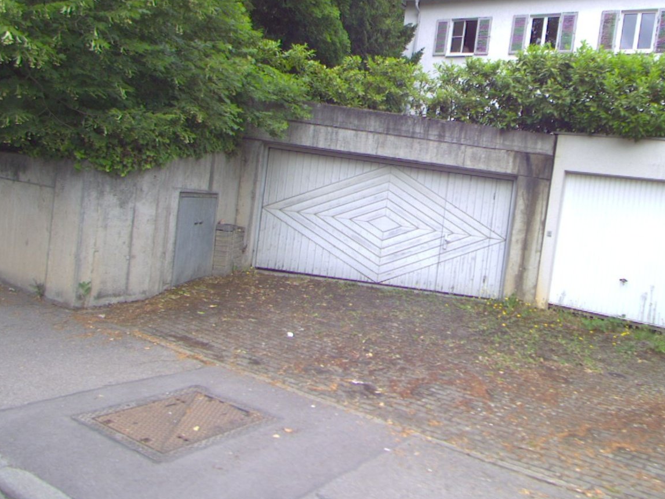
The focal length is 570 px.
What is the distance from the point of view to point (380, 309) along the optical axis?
8.52 meters

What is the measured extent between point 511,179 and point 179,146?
543cm

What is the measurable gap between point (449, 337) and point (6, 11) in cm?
540

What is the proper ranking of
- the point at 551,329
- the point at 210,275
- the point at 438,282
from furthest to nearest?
the point at 438,282 → the point at 210,275 → the point at 551,329

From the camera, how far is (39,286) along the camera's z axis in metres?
7.18

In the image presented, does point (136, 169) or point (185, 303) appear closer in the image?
point (136, 169)

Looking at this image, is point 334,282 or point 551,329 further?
point 334,282

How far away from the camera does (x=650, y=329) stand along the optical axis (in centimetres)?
828

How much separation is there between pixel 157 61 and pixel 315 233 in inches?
164

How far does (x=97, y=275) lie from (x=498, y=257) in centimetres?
625

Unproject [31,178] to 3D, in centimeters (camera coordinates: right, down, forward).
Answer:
(-349, -81, 734)

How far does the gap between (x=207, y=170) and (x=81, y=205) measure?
7.44 ft

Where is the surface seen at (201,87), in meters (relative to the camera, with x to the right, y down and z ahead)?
(-1.54, -1.86, 7.15)

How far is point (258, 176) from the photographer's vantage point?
10144 millimetres

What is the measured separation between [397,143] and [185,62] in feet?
11.8

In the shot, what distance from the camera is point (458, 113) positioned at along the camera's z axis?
9664 millimetres

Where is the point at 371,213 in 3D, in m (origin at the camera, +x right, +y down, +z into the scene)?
(0.71, -0.62, 10.12)

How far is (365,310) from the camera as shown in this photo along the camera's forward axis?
831 centimetres

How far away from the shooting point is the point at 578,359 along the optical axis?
667cm

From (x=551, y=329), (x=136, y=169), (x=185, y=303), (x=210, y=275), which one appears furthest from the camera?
(x=210, y=275)

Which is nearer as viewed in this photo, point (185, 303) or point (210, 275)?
point (185, 303)

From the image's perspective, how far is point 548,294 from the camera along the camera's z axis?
30.9 feet

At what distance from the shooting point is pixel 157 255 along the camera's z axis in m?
7.46
